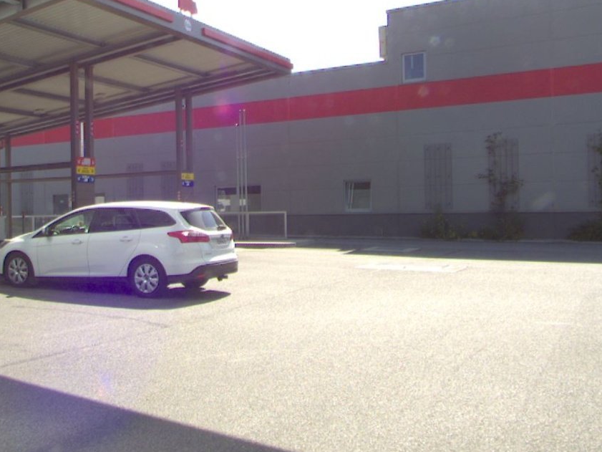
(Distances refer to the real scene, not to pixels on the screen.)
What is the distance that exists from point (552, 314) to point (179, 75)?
18.2 meters

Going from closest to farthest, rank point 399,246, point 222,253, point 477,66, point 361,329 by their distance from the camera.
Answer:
point 361,329
point 222,253
point 399,246
point 477,66

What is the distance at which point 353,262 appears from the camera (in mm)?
18818

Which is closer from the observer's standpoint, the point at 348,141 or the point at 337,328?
the point at 337,328

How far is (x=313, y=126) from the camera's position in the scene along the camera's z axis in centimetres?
3158

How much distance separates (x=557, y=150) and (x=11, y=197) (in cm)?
2279

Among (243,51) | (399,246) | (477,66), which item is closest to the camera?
(243,51)

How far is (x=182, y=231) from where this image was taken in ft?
35.6

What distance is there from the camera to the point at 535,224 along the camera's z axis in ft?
92.7

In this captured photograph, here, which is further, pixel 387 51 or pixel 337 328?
pixel 387 51

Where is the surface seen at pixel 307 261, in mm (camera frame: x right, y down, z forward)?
(108, 889, 18811)

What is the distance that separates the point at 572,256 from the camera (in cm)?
2165

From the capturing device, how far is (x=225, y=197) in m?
33.6

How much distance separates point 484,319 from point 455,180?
19857mm

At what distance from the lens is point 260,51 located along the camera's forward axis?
23756 millimetres

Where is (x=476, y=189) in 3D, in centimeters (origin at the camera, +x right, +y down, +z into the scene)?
(658, -139, 2905)

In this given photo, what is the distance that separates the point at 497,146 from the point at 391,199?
14.5 feet

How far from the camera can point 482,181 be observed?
28957 millimetres

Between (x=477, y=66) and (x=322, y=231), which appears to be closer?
(x=477, y=66)

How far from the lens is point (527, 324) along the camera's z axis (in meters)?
9.76

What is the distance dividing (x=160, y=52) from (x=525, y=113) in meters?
14.1

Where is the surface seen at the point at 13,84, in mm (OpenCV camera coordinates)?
(-9756, -4659, 22560)

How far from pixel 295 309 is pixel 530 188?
19.9m
